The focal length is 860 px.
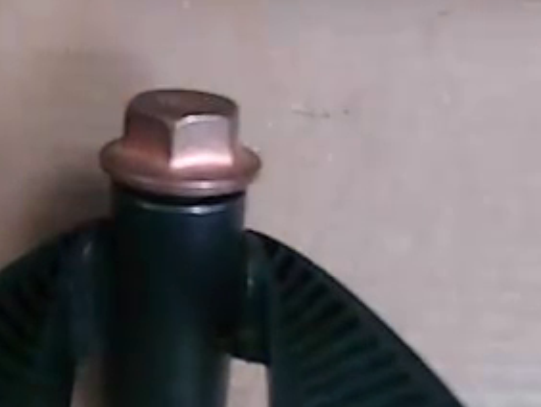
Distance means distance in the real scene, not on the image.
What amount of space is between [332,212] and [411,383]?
0.049 meters

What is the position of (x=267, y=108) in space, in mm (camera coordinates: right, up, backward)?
(0, 15, -139)

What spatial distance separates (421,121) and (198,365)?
0.054m

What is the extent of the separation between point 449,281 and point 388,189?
0.059 feet

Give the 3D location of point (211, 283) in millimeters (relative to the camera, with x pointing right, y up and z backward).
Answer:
(-8, -11, -117)

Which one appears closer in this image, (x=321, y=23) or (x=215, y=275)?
(x=215, y=275)

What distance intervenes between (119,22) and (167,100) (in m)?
0.028

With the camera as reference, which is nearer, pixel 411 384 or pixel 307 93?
pixel 411 384

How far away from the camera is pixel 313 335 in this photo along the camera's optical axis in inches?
4.12

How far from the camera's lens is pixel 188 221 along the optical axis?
0.368 ft

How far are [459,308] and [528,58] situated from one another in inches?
1.67

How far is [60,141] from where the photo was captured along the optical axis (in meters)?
0.135

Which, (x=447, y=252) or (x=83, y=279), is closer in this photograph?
(x=83, y=279)

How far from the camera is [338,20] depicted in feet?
0.459

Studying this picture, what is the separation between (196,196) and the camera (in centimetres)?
11.2

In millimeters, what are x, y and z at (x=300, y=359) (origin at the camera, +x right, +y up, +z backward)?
(3, -17, -100)

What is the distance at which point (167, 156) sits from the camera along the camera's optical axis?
0.357ft

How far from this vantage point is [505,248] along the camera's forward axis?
147 millimetres

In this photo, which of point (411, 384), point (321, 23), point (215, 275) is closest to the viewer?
point (411, 384)

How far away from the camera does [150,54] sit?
136 mm

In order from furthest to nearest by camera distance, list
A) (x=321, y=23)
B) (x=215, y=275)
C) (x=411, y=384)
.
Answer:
(x=321, y=23) → (x=215, y=275) → (x=411, y=384)

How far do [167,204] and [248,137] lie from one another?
0.032m

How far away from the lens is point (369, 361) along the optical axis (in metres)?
0.100
